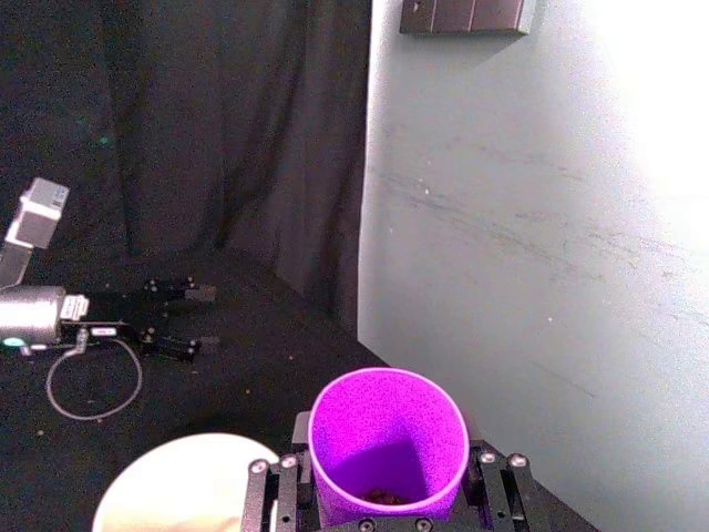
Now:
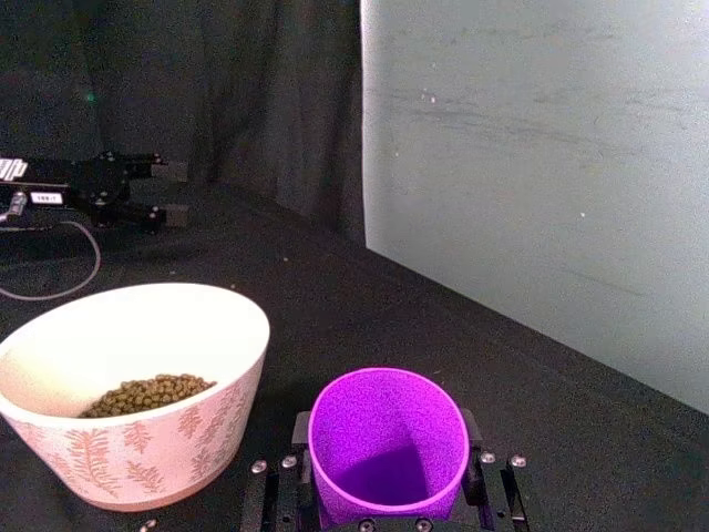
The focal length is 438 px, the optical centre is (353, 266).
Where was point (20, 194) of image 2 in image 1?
[83, 331]
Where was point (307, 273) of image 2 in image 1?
[309, 375]
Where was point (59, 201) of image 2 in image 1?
[113, 333]
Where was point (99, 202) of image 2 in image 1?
[148, 339]
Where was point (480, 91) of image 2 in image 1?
[469, 195]
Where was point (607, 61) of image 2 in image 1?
[576, 197]
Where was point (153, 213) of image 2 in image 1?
[191, 347]
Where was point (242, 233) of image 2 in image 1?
[251, 319]
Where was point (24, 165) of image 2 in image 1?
[86, 302]
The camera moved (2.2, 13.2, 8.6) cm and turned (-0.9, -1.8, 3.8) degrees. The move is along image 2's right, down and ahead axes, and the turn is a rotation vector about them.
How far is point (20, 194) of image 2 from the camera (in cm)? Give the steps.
Match in image 1: (83, 331)
Lens distortion: small
With the camera's turn undone = (83, 331) rotated by (0.9, 1.8, -3.8) degrees = (107, 340)
Shift in y = 340 - 194 = 146 px
Pixels from centre = 340 - 266 = 74 px
Depth = (focal length × move down - pixels from centre × move ahead) / shift = (438 × 13.2 - 74 × 8.6) / 146 = (5781.6 - 636.4) / 146 = 5145.2 / 146 = 35.2 cm
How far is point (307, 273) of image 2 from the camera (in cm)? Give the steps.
Match in image 1: (309, 375)
Lens distortion: small
With the camera's turn undone = (309, 375) rotated by (0.9, 1.8, -3.8) degrees = (330, 370)
Shift in y = 370 - 273 = 97 px
Pixels from centre = 370 - 266 = 104 px
Depth = (focal length × move down - pixels from centre × move ahead) / shift = (438 × 13.2 - 104 × 8.6) / 97 = (5781.6 - 894.4) / 97 = 4887.2 / 97 = 50.4 cm
